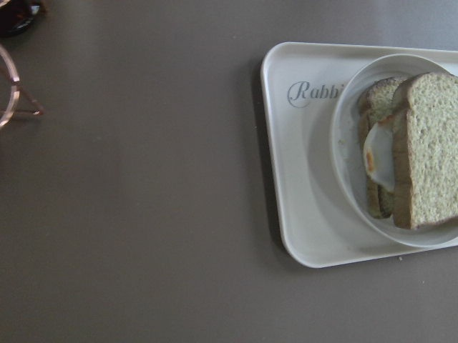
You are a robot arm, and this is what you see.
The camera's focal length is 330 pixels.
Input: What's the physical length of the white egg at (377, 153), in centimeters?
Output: 6.1 cm, roughly.
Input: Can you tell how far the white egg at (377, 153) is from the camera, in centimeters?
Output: Estimated at 32.0 cm.
